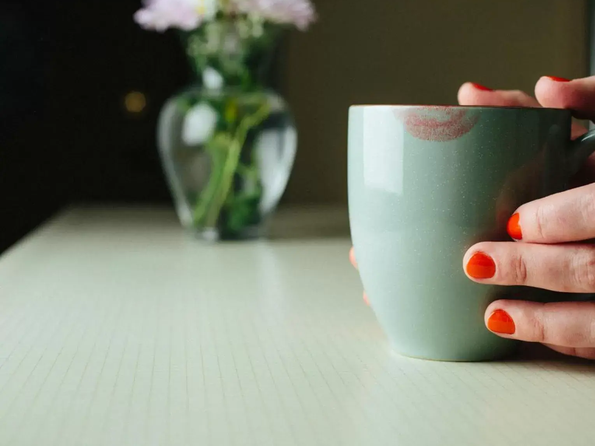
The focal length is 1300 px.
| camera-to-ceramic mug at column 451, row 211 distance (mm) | 556 |
